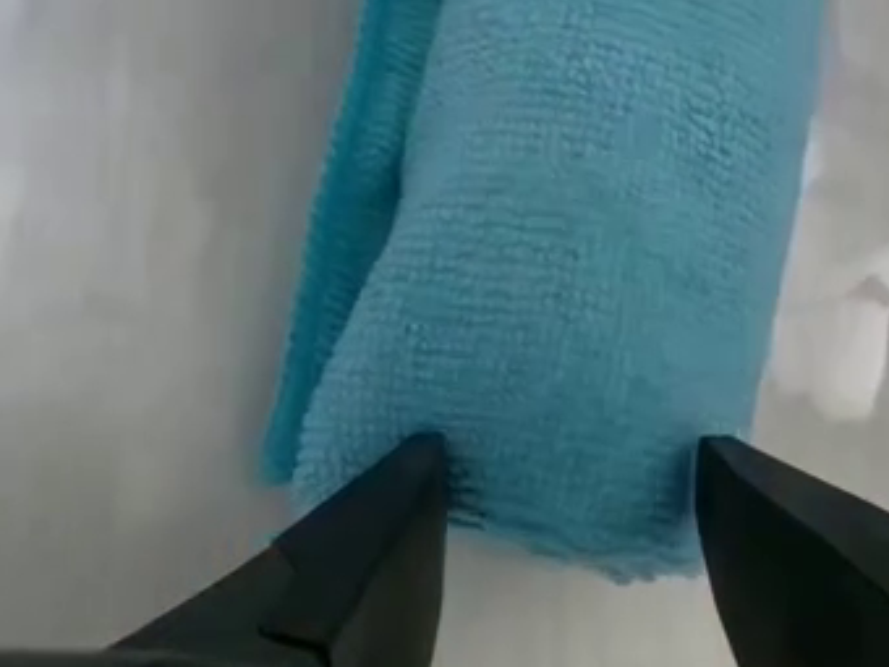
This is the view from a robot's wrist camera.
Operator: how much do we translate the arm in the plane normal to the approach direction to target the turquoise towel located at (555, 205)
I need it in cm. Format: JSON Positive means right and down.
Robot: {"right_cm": -0.3, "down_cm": -3.5}
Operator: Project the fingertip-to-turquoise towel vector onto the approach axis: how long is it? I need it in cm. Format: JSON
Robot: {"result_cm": 0.9}
